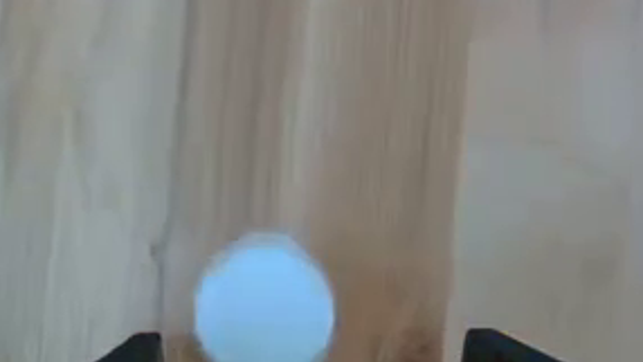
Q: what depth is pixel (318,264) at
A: 7.7 in
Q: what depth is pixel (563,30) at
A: 8.2 in
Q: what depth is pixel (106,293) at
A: 7.6 in
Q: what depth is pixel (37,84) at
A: 7.9 in
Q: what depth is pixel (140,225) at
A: 7.7 in
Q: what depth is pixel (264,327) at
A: 5.2 in
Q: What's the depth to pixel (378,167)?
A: 7.9 in
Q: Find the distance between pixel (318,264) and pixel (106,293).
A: 2.3 in
